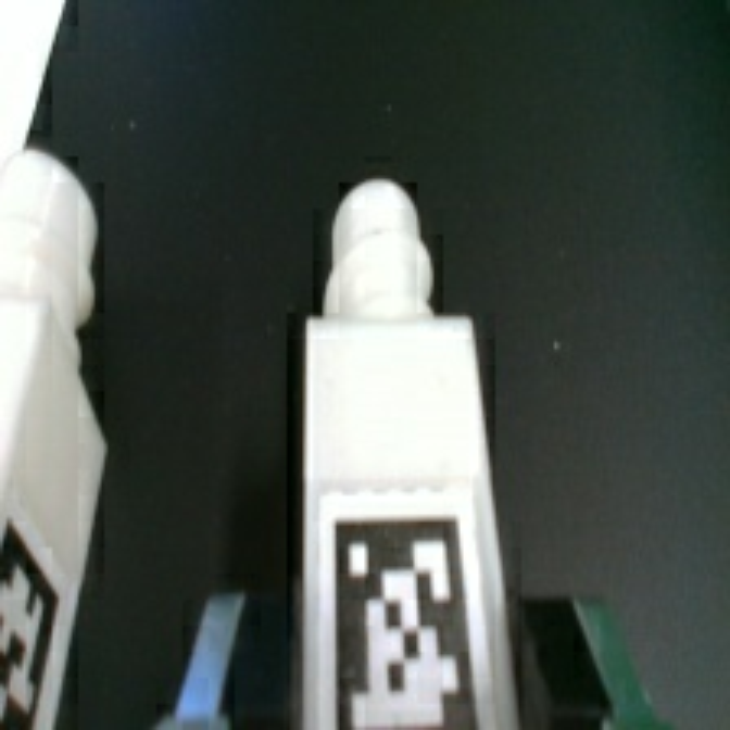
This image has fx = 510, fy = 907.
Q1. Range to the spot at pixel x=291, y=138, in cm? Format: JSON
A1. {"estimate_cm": 14.8}

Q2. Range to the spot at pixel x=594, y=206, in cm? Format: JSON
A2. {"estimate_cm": 14.9}

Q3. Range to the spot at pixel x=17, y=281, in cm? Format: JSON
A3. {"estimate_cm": 9.6}

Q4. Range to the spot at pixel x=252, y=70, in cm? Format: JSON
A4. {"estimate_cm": 15.6}

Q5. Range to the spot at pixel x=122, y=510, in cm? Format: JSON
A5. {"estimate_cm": 10.8}

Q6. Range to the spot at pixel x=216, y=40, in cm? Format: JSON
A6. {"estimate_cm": 15.9}

